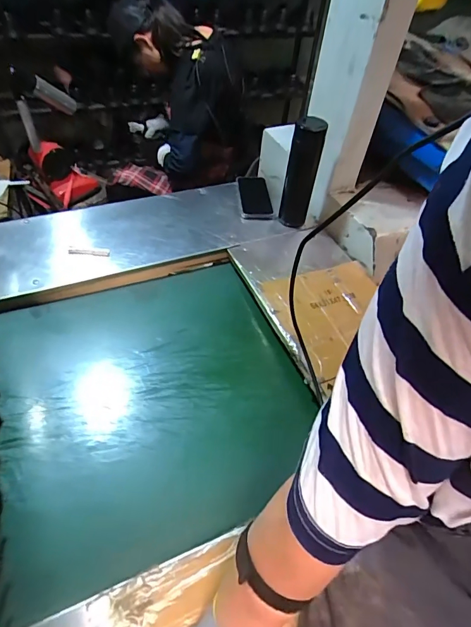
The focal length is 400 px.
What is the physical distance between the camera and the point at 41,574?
509 mm

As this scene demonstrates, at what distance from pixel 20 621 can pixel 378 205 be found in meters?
0.938

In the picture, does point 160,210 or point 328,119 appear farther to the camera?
point 160,210

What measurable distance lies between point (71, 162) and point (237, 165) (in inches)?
31.03

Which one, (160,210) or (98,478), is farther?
(160,210)

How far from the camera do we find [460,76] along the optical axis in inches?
34.14

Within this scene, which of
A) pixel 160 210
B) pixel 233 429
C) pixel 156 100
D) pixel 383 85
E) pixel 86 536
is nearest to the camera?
pixel 86 536

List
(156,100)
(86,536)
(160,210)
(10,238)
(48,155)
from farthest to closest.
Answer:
(156,100)
(48,155)
(160,210)
(10,238)
(86,536)

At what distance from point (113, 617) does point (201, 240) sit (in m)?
0.671

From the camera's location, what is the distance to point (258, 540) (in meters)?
0.323

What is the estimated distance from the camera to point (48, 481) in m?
0.567

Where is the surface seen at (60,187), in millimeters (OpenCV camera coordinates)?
(-740, -534, 1671)

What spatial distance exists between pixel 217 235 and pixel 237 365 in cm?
33.1

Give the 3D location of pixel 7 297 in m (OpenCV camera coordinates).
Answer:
(-0.428, -0.030, 0.748)

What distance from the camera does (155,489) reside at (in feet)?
1.918

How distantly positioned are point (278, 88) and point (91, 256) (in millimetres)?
1833

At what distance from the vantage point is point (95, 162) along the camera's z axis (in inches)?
99.39

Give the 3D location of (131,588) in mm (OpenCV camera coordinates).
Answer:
(-121, 318, 471)

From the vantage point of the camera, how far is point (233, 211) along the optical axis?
957mm

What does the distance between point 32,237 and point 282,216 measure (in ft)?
1.841

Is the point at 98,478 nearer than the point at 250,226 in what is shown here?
Yes

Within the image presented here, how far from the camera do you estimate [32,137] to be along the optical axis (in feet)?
5.187

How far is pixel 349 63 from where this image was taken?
0.730 m
